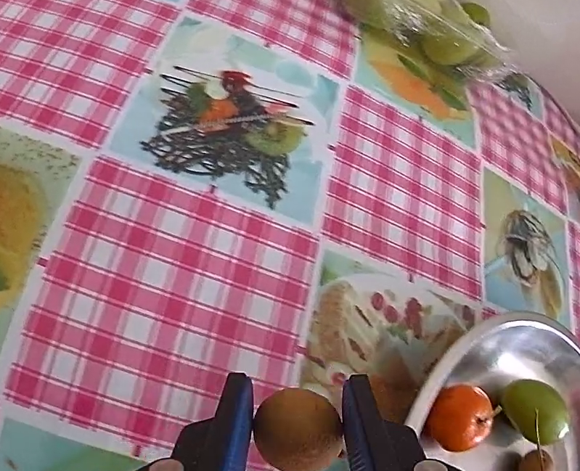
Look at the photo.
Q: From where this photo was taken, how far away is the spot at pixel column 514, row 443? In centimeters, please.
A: 24.3 cm
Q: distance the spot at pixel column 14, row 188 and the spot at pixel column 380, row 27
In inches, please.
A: 11.4 in
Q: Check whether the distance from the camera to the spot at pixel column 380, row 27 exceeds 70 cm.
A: Nope
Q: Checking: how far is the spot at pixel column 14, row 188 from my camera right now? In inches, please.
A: 7.1 in
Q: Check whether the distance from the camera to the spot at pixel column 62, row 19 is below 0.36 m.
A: Yep
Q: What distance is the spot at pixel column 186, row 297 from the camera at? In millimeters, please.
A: 197 mm
